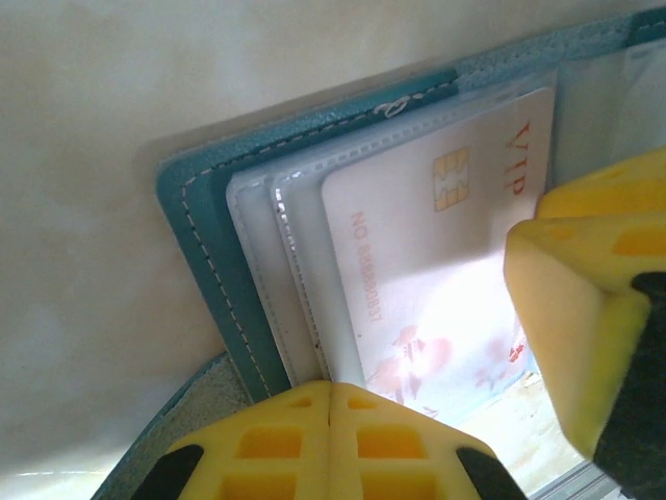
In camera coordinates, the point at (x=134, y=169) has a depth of 6.2 centimeters.
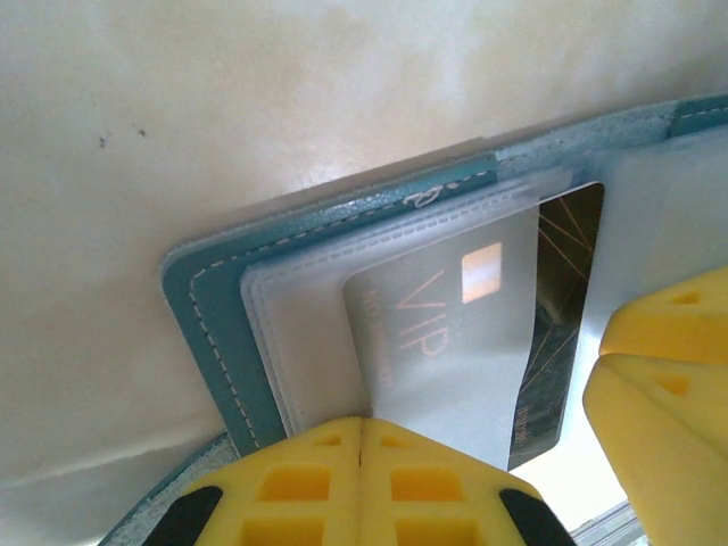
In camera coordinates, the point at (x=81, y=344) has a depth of 6.5 centimeters.
